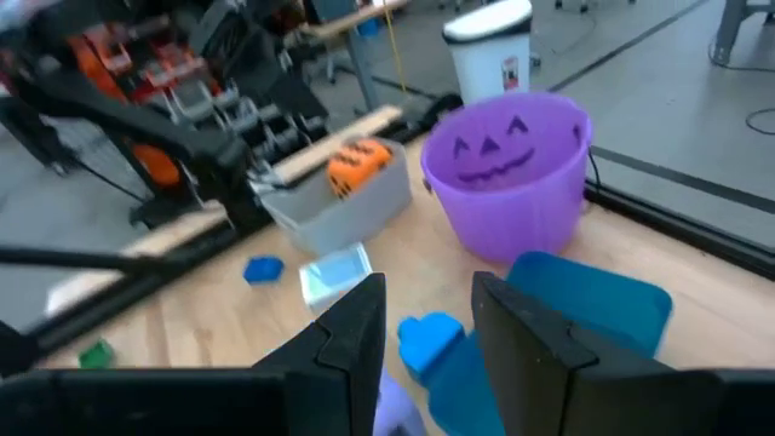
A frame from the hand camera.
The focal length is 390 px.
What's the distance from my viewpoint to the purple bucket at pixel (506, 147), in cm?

50.8 centimeters

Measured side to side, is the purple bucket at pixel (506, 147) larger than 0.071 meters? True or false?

True

